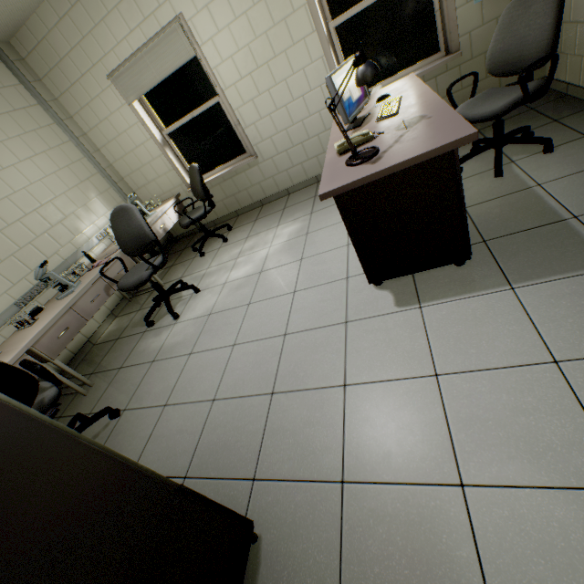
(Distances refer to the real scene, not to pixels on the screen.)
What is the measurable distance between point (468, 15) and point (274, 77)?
2.17 metres

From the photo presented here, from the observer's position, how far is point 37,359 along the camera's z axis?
2883 mm

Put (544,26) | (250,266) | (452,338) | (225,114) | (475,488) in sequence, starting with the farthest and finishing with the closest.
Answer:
(225,114), (250,266), (544,26), (452,338), (475,488)

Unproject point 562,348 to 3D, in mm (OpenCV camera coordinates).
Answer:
(1254, 260, 1354)

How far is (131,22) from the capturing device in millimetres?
3514

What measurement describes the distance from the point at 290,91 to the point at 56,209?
3.43 m

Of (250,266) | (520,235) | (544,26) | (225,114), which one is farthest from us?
(225,114)

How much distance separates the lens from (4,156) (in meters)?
3.48

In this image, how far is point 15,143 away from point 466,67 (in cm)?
548

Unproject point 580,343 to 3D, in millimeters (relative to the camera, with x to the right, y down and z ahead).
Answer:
(1319, 236, 1334)

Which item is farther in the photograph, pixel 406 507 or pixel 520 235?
pixel 520 235

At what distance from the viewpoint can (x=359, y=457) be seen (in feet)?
4.63

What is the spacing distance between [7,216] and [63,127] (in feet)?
5.51

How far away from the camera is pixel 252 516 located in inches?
56.8

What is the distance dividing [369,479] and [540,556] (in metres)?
0.59

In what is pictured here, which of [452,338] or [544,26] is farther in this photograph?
[544,26]

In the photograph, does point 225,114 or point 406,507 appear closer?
point 406,507

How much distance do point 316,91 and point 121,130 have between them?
2952 millimetres

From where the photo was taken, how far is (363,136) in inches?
75.9

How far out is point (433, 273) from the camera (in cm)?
205

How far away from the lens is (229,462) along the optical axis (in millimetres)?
1713

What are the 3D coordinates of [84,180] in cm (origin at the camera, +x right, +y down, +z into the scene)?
(-306, -165, 430)

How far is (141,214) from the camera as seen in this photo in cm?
323
